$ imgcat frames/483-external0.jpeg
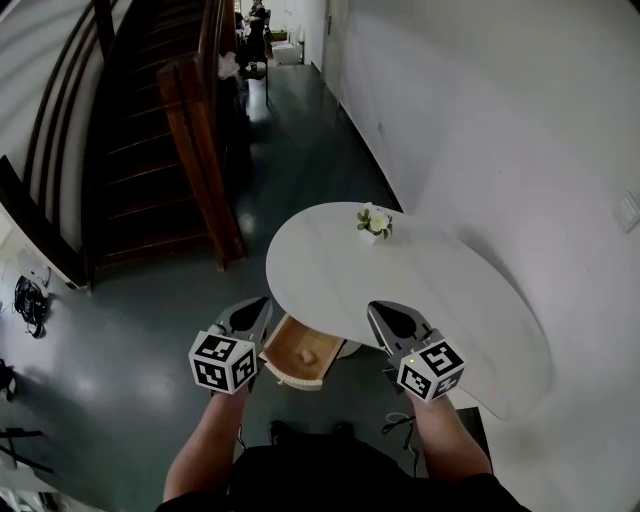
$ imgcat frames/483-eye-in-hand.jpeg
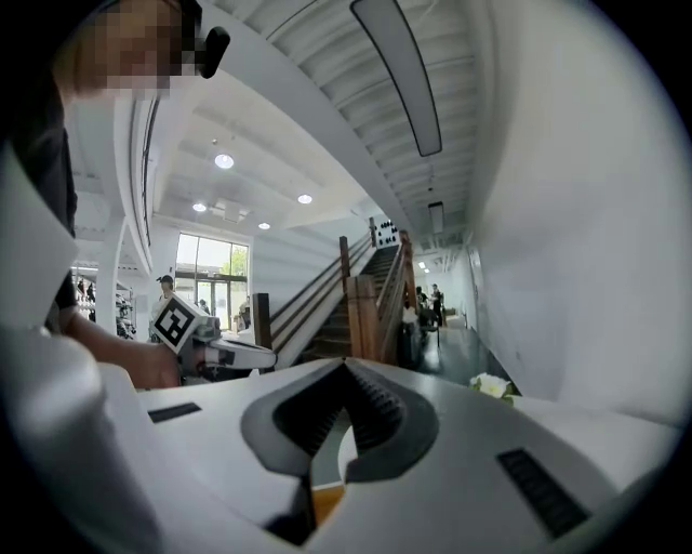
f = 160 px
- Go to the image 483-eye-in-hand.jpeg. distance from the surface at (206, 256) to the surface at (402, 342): 24.0 feet
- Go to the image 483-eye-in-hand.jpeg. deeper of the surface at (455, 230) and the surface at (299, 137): the surface at (299, 137)
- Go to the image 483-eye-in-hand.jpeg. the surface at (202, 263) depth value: 16.6 feet
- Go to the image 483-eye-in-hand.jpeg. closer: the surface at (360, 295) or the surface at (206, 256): the surface at (360, 295)
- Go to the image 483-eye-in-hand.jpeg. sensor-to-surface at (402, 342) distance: 7.0 feet
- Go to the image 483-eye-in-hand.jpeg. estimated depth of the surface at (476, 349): 7.8 feet
